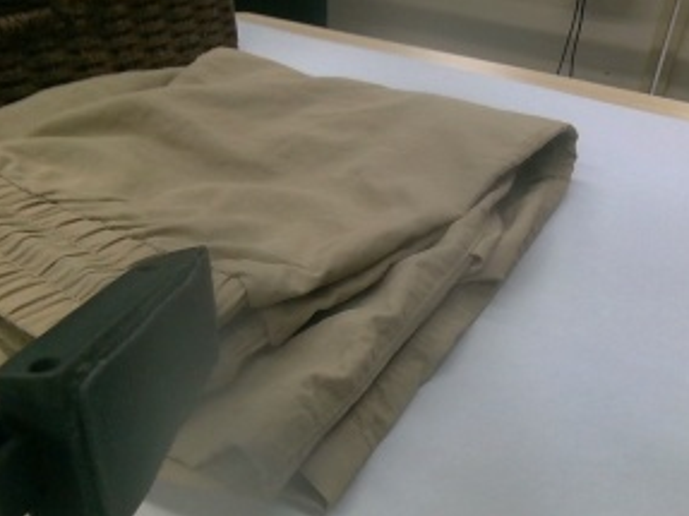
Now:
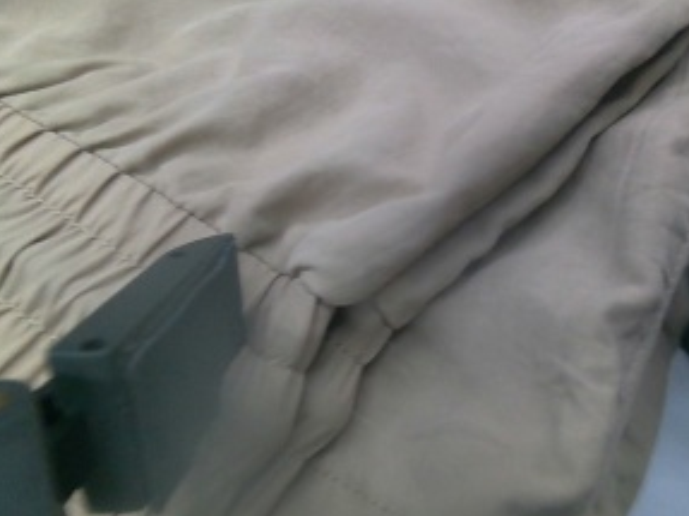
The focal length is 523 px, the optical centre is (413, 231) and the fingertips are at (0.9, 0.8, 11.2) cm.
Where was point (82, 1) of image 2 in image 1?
[113, 166]
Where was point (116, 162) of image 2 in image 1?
[125, 233]
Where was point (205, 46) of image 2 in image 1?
[185, 202]
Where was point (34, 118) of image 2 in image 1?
[77, 213]
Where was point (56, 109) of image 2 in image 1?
[91, 211]
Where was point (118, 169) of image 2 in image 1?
[125, 236]
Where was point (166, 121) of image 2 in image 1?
[158, 223]
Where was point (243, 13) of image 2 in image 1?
[213, 188]
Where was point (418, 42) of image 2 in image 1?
[312, 213]
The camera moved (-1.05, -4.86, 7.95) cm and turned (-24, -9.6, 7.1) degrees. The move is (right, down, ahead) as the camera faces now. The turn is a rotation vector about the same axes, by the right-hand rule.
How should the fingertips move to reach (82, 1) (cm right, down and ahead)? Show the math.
Match in image 1: (113, 166)
Lens distortion: small
With the camera's turn undone = (113, 166) rotated by (24, 9.6, -7.1) degrees = (170, -30)
Shift in x = 170 - 82 = 88 px
Pixels from centre = 170 - 413 = -243 px
Depth = (focal length * move right - pixels from centre * move ahead) / shift = (523 * (-1.05) - (-243) * 7.95) / 88 = (-549.15 - (-1931.85)) / 88 = 1382.7 / 88 = 15.7 cm
Right of the camera = (x - centre x) * depth / focal length = (82 - 413) * 15.7 / 523 = -9.9 cm
Down from the camera = (y - centre y) * depth / focal length = (1 - 231) * 15.7 / 523 = -6.9 cm
Offset = (right, down, depth) - fingertips = (-9.9, -6.9, 15.7) - (0.9, 0.8, 11.2) = (-10.8, -7.7, 4.5) cm
Between the fingers? no
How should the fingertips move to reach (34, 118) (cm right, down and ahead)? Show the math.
Match in image 1: (77, 213)
Lens distortion: small
With the camera's turn undone = (77, 213) rotated by (24, 9.6, -7.1) degrees = (154, 28)
Shift in x = 154 - 34 = 120 px
Pixels from centre = 154 - 413 = -259 px
Depth = (focal length * move right - pixels from centre * move ahead) / shift = (523 * (-1.05) - (-259) * 7.95) / 120 = (-549.15 - (-2059.05)) / 120 = 1509.9 / 120 = 12.6 cm
Right of the camera = (x - centre x) * depth / focal length = (34 - 413) * 12.6 / 523 = -9.1 cm
Down from the camera = (y - centre y) * depth / focal length = (118 - 231) * 12.6 / 523 = -2.7 cm
Offset = (right, down, depth) - fingertips = (-9.1, -2.7, 12.6) - (0.9, 0.8, 11.2) = (-10.0, -3.5, 1.4) cm
Between the fingers? no
